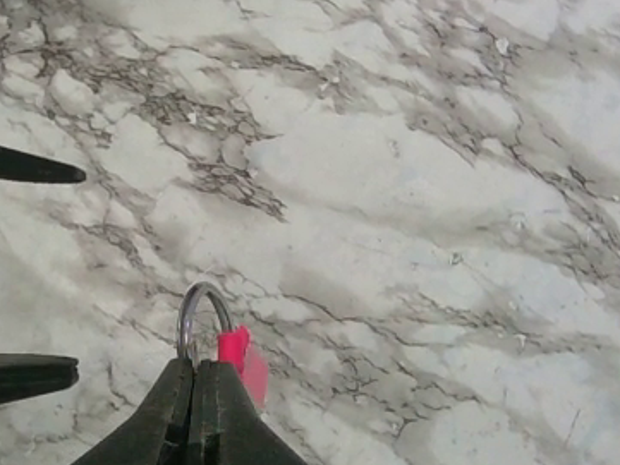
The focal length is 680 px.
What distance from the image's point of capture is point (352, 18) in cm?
46.8

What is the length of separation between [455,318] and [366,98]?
5.95 inches

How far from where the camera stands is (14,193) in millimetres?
412

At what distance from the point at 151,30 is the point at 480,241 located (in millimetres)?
255

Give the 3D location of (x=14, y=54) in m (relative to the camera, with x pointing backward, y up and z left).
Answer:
(-0.449, 0.122, 0.201)

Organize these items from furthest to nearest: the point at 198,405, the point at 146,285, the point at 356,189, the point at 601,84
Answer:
1. the point at 601,84
2. the point at 356,189
3. the point at 146,285
4. the point at 198,405

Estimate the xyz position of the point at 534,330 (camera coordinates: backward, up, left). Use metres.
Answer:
(-0.395, -0.056, -0.126)

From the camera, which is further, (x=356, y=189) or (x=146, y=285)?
(x=356, y=189)

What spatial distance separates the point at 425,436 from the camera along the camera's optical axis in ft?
1.214

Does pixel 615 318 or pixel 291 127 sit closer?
pixel 615 318

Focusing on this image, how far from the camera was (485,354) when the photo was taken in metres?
0.388

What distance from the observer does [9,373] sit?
0.525ft

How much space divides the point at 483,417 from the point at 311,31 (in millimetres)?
267

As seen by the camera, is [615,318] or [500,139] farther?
[500,139]

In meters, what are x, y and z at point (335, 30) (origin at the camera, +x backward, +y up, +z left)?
(-0.464, 0.133, -0.016)

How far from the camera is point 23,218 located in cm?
40.5

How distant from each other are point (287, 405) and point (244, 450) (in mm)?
290

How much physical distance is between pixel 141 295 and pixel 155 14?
0.200m

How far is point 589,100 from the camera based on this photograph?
1.482 ft

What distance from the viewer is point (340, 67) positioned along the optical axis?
454 millimetres

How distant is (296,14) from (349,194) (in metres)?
0.136

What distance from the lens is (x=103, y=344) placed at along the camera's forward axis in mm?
379

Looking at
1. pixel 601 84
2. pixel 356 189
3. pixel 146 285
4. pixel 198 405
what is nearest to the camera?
pixel 198 405
